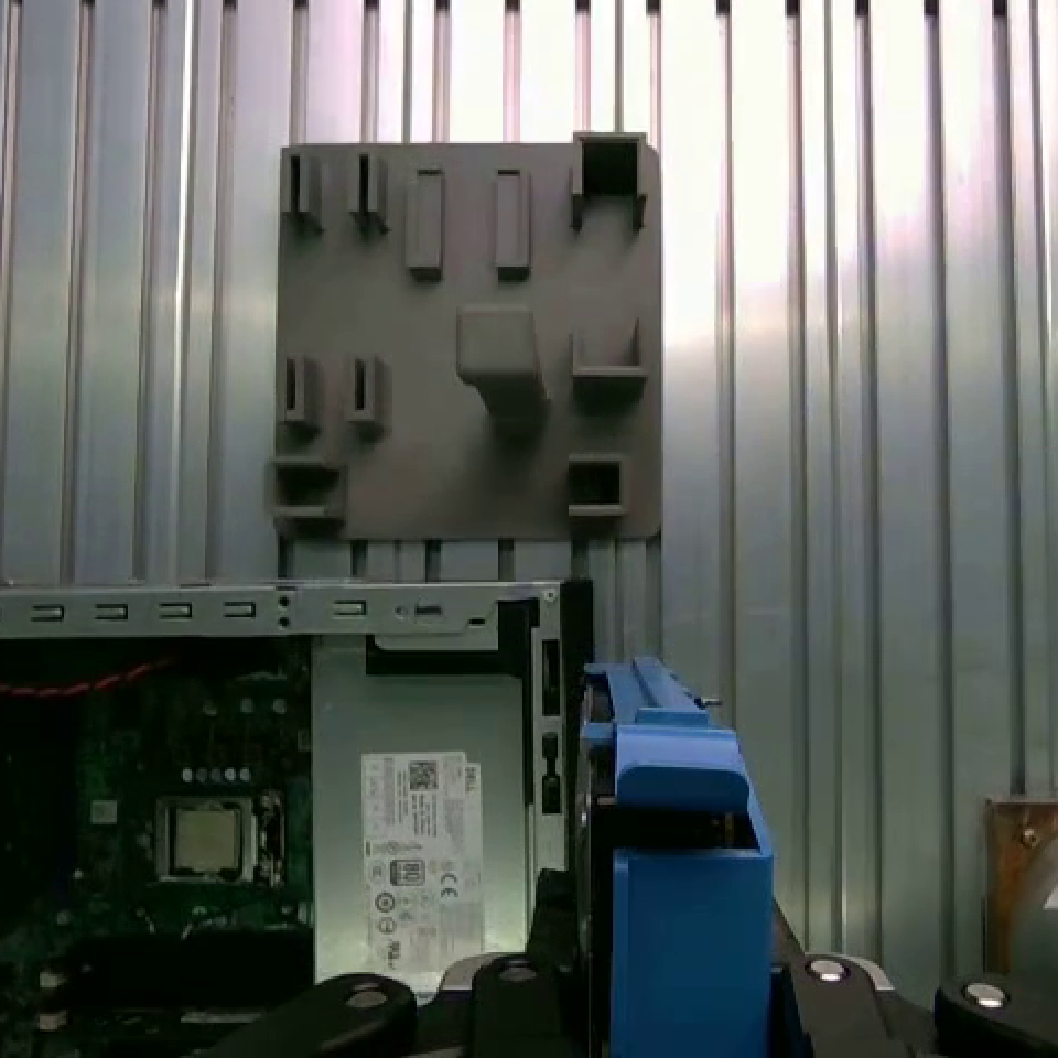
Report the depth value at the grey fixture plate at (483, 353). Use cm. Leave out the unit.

33.0

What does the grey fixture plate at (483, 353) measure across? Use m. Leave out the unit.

0.206

